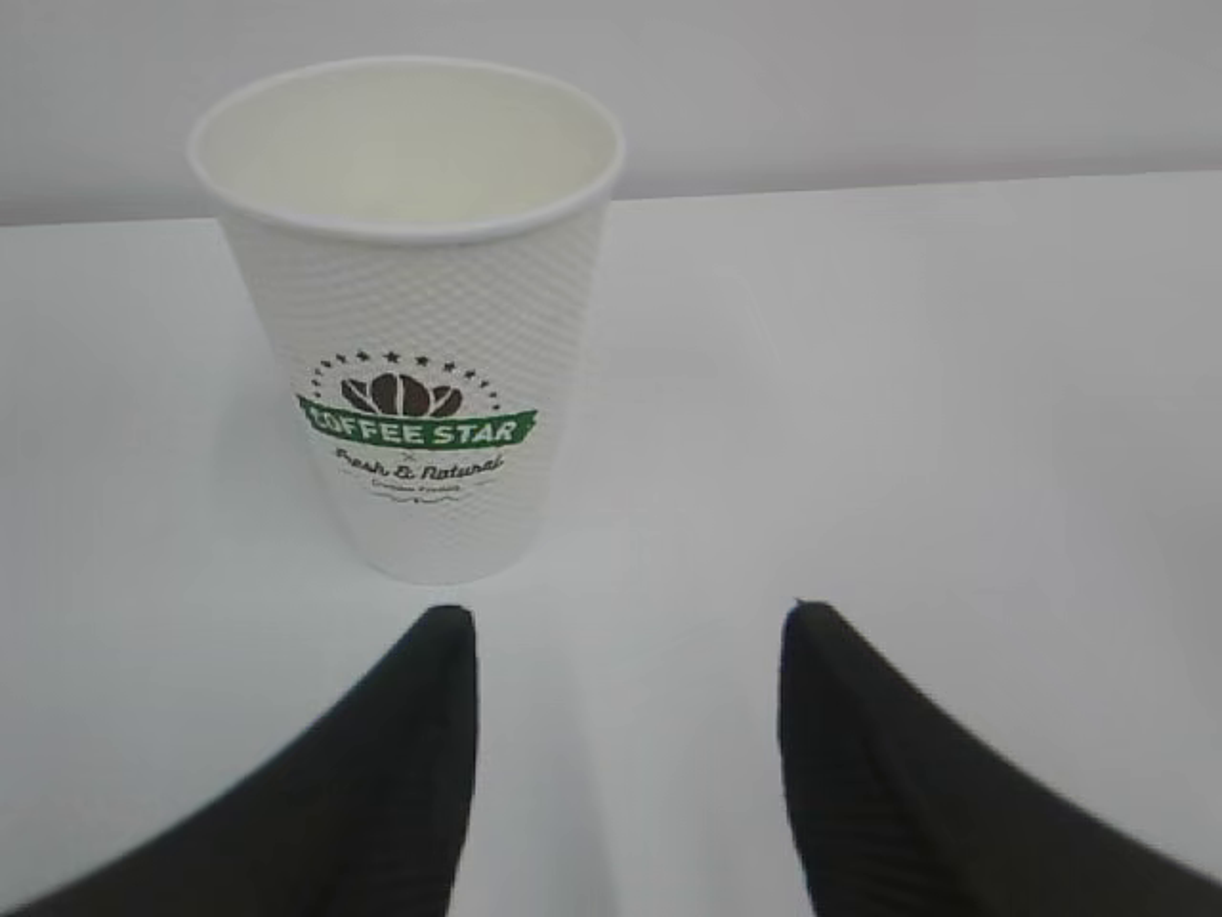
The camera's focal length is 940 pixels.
From the camera, how far is the paper cup? Reply in plain English.
=> Its depth is about 7.3 inches.
the paper cup how wide
Reply in plain English.
=> About 3.0 inches, judging by the image.
Estimate the physical length of the paper cup from the picture. Reply in plain English.
=> Approximately 4.5 inches.
